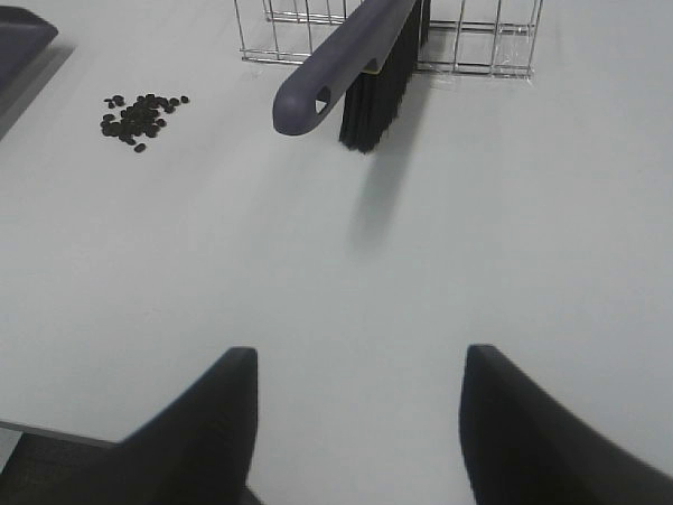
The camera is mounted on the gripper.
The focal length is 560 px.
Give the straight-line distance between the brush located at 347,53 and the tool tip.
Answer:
Roughly 28.2 cm.
